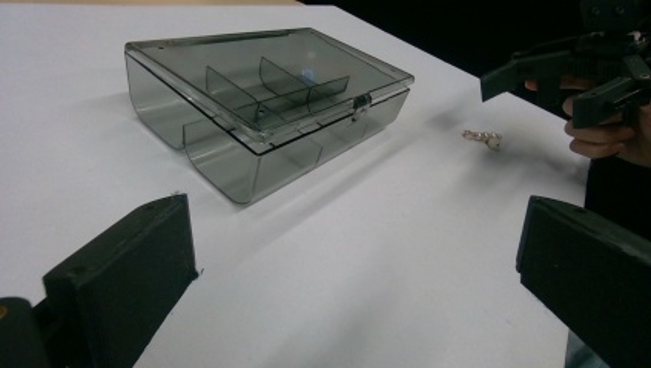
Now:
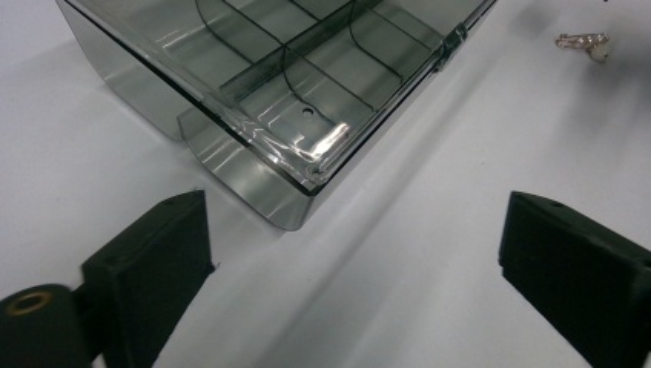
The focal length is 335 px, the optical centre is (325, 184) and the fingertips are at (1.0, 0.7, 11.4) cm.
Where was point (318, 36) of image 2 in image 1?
[285, 104]
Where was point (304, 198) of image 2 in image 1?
[254, 158]
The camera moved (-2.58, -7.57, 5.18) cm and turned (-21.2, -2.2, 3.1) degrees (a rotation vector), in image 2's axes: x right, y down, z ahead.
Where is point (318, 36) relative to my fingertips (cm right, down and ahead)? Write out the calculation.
Same point in image 1: (285, 104)
Lens distortion: small
Without the rotation = (285, 104) rotated by (21.2, 2.2, -3.1) degrees = (283, -44)
Parallax in y = -44 - 36 = -80 px
Pixels from centre = -44 - 184 = -228 px
Depth = (focal length × move down - pixels from centre × move ahead) / parallax = (335 × (-7.57) - (-228) × 5.18) / (-80) = (-2535.95 - (-1181.04)) / (-80) = -1354.91 / (-80) = 16.9 cm
Right of the camera = (x - centre x) × depth / focal length = (318 - 325) × 16.9 / 335 = -0.4 cm
Down from the camera = (y - centre y) × depth / focal length = (36 - 184) × 16.9 / 335 = -7.5 cm
From the fingertips = (right, down, depth) - fingertips = (-0.4, -7.5, 16.9) - (1.0, 0.7, 11.4) = (-1.4, -8.2, 5.5) cm
Is that point where the fingertips would close? no
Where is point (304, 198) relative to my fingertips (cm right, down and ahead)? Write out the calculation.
Same point in image 1: (254, 158)
Lens distortion: small
Without the rotation = (254, 158) rotated by (21.2, 2.2, -3.1) degrees = (256, 28)
Parallax in y = 28 - 198 = -170 px
Pixels from centre = 28 - 184 = -156 px
Depth = (focal length × move down - pixels from centre × move ahead) / parallax = (335 × (-7.57) - (-156) × 5.18) / (-170) = (-2535.95 - (-808.08)) / (-170) = -1727.87 / (-170) = 10.2 cm
Right of the camera = (x - centre x) × depth / focal length = (304 - 325) × 10.2 / 335 = -0.6 cm
Down from the camera = (y - centre y) × depth / focal length = (198 - 184) × 10.2 / 335 = 0.4 cm
From the fingertips = (right, down, depth) - fingertips = (-0.6, 0.4, 10.2) - (1.0, 0.7, 11.4) = (-1.6, -0.3, -1.2) cm
Is that point where the fingertips would close? yes
